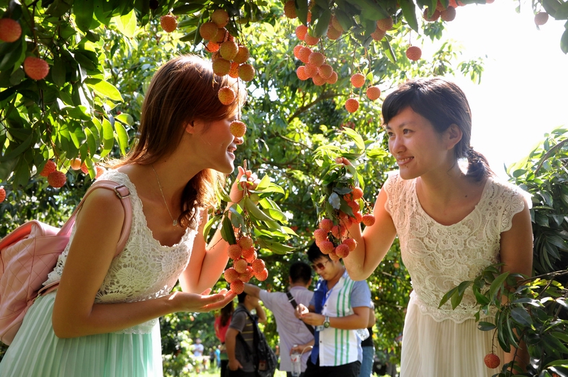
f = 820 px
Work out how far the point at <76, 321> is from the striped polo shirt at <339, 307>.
2.62 m.
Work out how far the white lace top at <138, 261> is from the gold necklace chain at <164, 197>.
0.22 m.
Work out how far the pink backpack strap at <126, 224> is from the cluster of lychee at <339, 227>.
0.61 m.
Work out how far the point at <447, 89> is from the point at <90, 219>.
1.13 m.
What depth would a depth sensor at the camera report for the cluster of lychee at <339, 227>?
2.34 m.
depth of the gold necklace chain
2.31 m.
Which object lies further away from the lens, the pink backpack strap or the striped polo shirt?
The striped polo shirt.
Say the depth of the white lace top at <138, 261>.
2.18 m.
